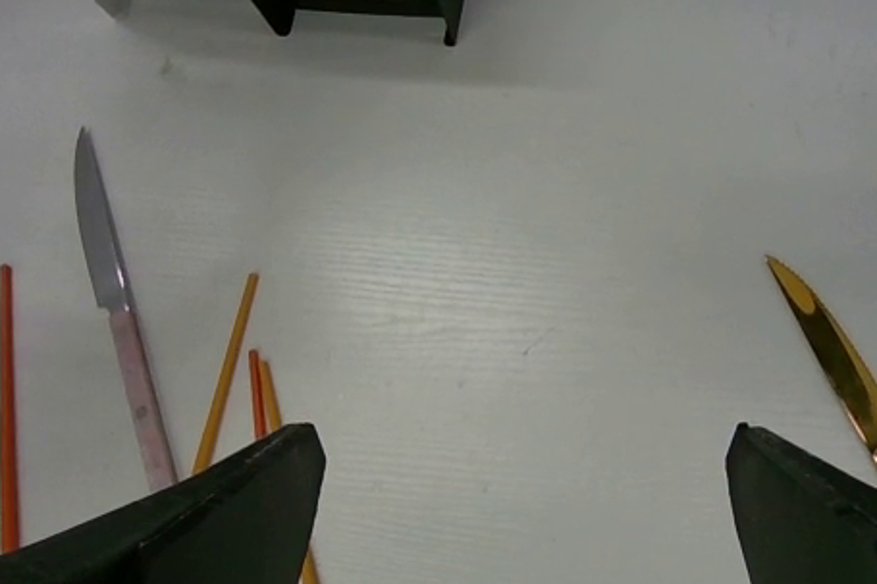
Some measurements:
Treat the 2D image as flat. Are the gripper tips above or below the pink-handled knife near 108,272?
In the 2D image, the gripper tips are below the pink-handled knife near 108,272.

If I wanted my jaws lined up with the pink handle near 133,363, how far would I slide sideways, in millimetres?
About 206 millimetres left, I think.

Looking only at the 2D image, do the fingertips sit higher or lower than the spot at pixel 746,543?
In the 2D image, the fingertips appear higher than the spot at pixel 746,543.

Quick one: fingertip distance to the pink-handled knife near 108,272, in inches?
14.0 inches from the fingertips.

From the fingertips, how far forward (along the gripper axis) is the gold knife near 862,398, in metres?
Something like 0.127 metres.

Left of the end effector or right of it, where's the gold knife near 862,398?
Easy: right.

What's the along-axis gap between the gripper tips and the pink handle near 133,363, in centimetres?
About 16.9 centimetres along the axis.

